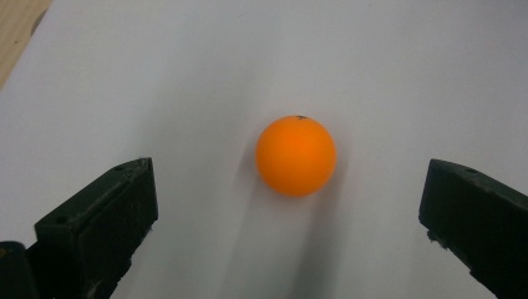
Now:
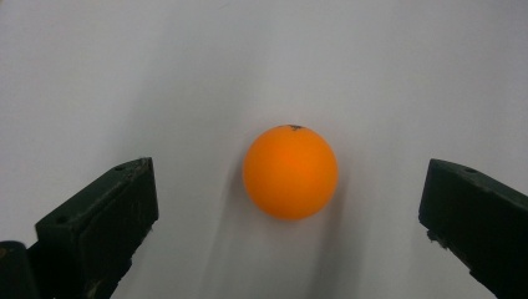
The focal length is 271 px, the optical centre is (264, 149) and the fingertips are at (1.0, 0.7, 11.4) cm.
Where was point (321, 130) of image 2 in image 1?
[324, 121]
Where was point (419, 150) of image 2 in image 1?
[417, 144]
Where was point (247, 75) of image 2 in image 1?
[259, 74]
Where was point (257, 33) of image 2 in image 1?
[269, 38]
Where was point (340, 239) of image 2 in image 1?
[337, 220]
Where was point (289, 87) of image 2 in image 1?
[297, 85]
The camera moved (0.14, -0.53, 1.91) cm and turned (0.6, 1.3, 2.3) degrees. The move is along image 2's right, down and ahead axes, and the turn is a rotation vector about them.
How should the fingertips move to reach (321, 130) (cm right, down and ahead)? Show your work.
In image 1: (324, 121)
Lens distortion: small
With the camera's turn undone = (324, 121) rotated by (-0.6, -1.3, -2.3) degrees = (316, 122)
Disparity in y = 122 - 130 = -8 px, too small to triangulate
Estimated depth ≈ 14.7 cm
Right of the camera = (x - centre x) · depth / focal length = (321 - 264) · 14.7 / 271 = 3.1 cm
Down from the camera = (y - centre y) · depth / focal length = (130 - 149) · 14.7 / 271 = -1.0 cm
Offset = (right, down, depth) - fingertips = (3.1, -1.0, 14.7) - (1.0, 0.7, 11.4) = (2.1, -1.7, 3.3) cm
Would the fingertips close on that exact spot? no
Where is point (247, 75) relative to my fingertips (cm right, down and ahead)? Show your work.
In image 1: (259, 74)
Lens distortion: small
With the camera's turn undone = (259, 74) rotated by (-0.6, -1.3, -2.3) degrees = (250, 77)
Disparity in x = 250 - 247 = 3 px, too small to triangulate
Estimated depth ≈ 16.0 cm
Right of the camera = (x - centre x) · depth / focal length = (247 - 264) · 16.0 / 271 = -1.0 cm
Down from the camera = (y - centre y) · depth / focal length = (75 - 149) · 16.0 / 271 = -4.4 cm
Offset = (right, down, depth) - fingertips = (-1.0, -4.4, 16.0) - (1.0, 0.7, 11.4) = (-2.0, -5.1, 4.6) cm
Would the fingertips close on that exact spot? no
